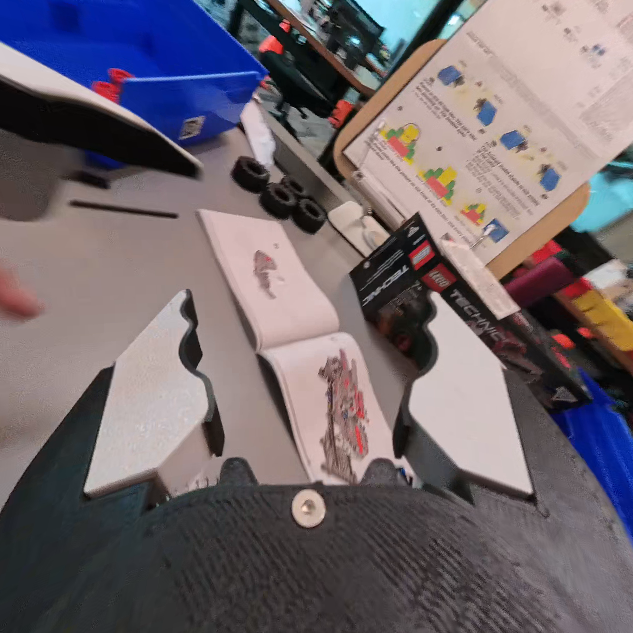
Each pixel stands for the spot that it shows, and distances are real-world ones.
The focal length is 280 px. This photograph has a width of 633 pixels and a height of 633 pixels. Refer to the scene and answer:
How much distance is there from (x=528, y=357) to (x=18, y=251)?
522 mm

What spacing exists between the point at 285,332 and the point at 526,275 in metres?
0.483

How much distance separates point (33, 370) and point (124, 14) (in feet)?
1.716

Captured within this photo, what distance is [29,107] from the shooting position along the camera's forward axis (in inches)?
3.05

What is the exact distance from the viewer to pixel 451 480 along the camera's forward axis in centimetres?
6.3

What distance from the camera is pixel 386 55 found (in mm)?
4657

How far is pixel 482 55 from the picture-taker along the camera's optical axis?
1.328ft

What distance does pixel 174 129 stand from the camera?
338mm

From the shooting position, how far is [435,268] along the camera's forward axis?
1.148ft

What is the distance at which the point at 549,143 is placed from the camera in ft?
1.345

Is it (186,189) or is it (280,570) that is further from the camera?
(186,189)

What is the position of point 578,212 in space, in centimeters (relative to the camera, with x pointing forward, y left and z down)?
(42.0, -37.8, -15.2)

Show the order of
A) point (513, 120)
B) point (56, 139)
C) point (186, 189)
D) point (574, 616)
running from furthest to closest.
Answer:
1. point (513, 120)
2. point (186, 189)
3. point (56, 139)
4. point (574, 616)

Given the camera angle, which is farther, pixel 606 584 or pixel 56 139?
pixel 56 139

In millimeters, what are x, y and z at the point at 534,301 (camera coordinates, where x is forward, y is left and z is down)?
(537, -403, -30)

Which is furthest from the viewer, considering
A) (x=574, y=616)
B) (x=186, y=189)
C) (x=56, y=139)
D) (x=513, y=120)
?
(x=513, y=120)

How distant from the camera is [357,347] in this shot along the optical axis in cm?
35.1

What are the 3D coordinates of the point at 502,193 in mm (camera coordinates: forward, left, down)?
(428, -276, -185)

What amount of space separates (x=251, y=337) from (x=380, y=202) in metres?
0.298

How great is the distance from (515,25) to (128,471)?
25.15 inches

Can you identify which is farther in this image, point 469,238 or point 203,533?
point 469,238

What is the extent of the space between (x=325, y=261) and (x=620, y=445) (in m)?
0.606

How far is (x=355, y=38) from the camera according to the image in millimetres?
1883
